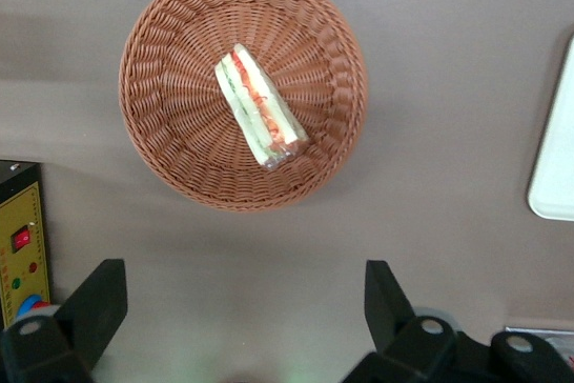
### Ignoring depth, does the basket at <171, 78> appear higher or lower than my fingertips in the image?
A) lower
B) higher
B

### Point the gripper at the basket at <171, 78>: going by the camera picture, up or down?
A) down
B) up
B

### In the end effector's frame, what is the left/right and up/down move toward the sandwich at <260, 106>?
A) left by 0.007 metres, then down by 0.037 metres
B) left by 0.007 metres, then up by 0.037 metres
B

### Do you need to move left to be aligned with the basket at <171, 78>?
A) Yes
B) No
A

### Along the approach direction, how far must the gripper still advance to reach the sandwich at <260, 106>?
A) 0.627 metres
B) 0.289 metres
B

